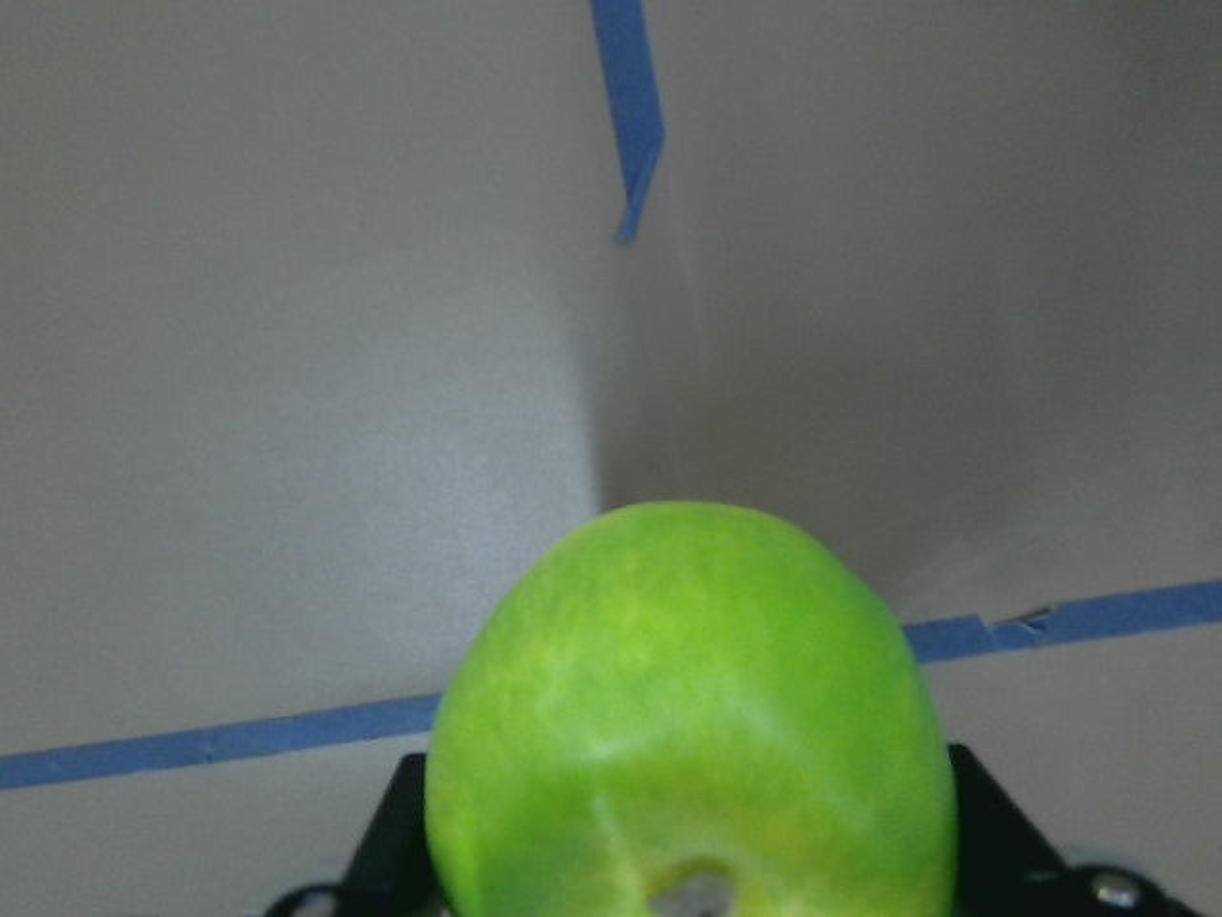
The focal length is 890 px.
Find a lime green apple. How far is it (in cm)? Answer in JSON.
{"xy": [684, 726], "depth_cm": 10.6}
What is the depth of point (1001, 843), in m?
0.118
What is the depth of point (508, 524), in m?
0.202
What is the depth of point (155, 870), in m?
0.239
